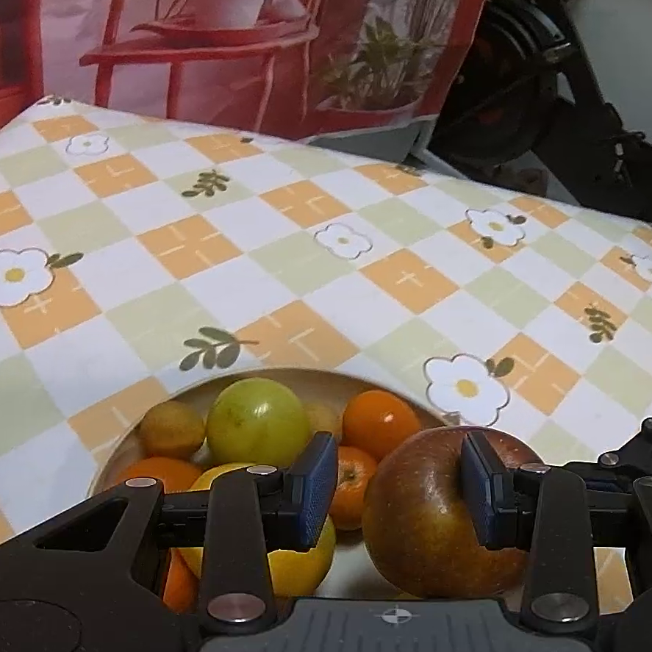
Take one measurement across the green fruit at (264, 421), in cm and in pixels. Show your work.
Actual size: about 4.5 cm
Edge pixels: (208, 419), (309, 424)
Apparent size = sqrt((309 - 208)^2 + (424 - 419)^2) = 101 px
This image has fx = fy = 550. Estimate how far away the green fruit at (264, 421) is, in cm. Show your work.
Depth = focal length * actual size / apparent size = 550 * 4.5 / 101 = 24.5 cm
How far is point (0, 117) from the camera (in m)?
0.56
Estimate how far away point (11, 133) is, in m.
0.39
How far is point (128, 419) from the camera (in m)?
0.25
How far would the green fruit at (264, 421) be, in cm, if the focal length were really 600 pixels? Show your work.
Depth = focal length * actual size / apparent size = 600 * 4.5 / 101 = 26.7 cm
